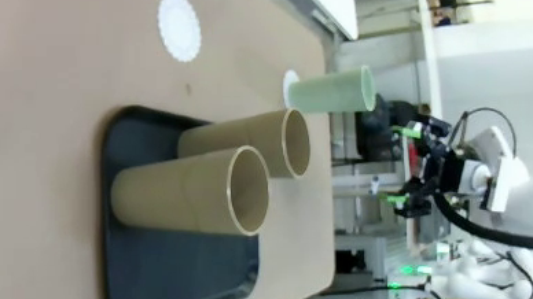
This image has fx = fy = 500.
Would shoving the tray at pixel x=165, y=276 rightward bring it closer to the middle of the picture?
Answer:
yes
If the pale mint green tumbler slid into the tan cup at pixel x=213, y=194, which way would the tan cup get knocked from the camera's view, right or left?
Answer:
left
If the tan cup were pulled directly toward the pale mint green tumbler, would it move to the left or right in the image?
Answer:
right
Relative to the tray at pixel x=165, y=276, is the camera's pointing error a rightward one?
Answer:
yes
